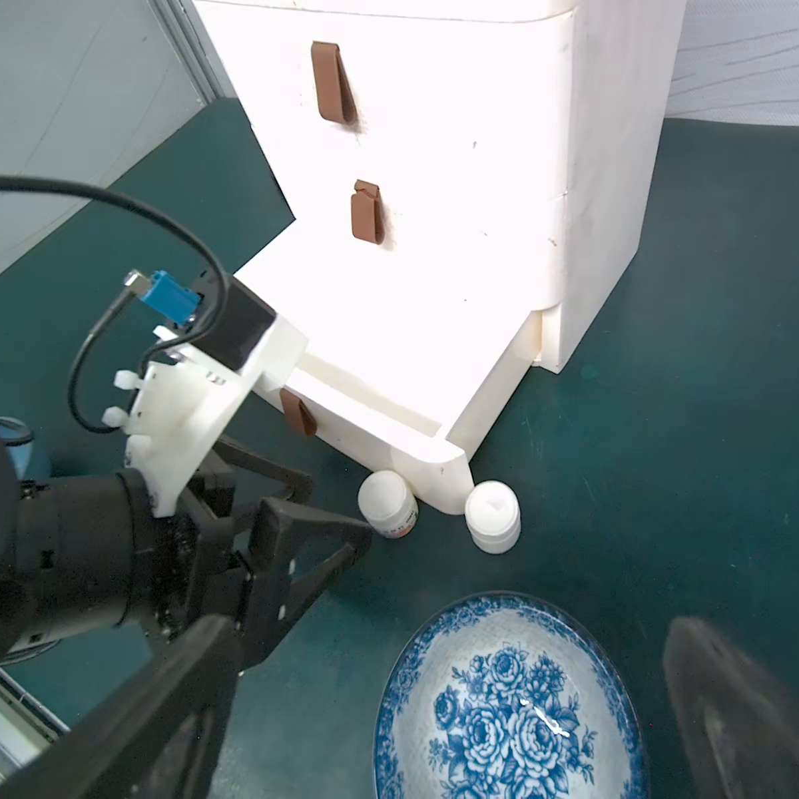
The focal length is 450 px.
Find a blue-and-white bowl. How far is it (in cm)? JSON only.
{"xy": [507, 714], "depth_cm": 23.4}
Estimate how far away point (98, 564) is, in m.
0.174
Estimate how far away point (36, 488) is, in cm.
17.0
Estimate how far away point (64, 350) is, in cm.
47.3
